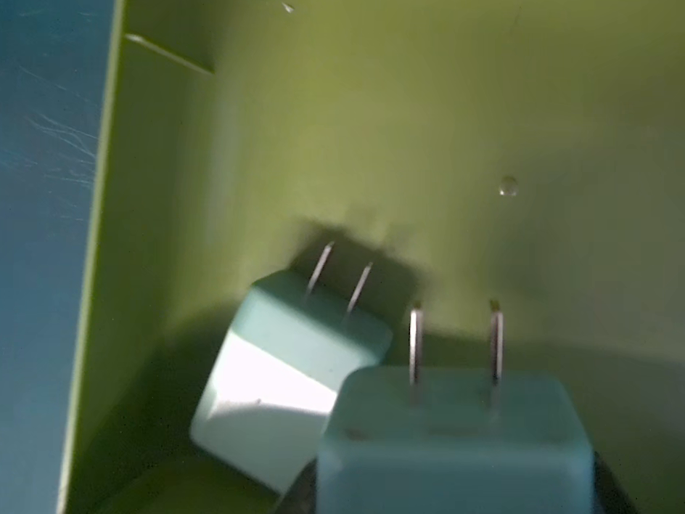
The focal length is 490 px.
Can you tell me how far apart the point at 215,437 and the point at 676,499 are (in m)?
0.142

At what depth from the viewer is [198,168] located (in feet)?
0.533

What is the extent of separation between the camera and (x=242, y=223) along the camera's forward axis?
0.547 ft

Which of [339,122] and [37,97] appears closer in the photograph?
[339,122]

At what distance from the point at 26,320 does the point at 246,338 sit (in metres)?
0.176

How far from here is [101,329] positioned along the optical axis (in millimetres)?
144

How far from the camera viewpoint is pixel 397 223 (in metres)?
0.156

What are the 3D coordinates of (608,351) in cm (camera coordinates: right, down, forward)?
(8.4, 2.8, 14.4)

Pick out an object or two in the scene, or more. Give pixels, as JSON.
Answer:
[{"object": "small boxy mint-green plastic plug", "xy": [452, 464]}]

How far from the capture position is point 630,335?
14.2cm

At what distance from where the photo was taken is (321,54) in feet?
0.508

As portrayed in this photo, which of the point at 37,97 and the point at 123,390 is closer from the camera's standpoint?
the point at 123,390

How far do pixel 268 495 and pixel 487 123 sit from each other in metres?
0.126

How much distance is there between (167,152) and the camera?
0.498 ft

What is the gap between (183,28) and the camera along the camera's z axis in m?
0.142

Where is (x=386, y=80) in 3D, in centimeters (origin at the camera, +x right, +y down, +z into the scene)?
(1.5, -5.2, 15.1)

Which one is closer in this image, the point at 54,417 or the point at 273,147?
the point at 273,147

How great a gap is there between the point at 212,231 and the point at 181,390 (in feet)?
0.161
